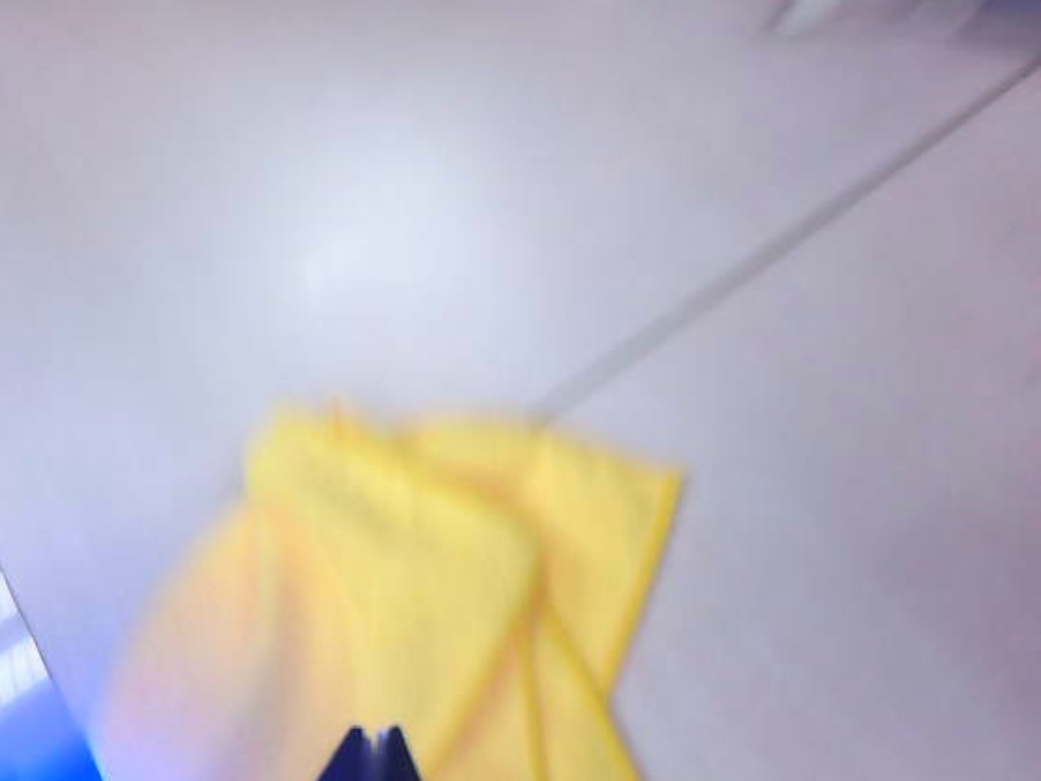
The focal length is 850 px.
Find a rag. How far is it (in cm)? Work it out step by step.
Position in the image: (444, 617)
Opposite edges: (137, 630), (633, 638)
Span in pixels = sqrt((633 - 137)^2 + (638 - 630)^2) = 496 px
Physical span: about 18.0 cm
Depth = focal length * physical span / span in pixels = 850 * 18.0 / 496 = 30.8 cm
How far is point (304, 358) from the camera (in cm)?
35.2
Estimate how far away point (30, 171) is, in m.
0.405
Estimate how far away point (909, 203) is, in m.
0.351
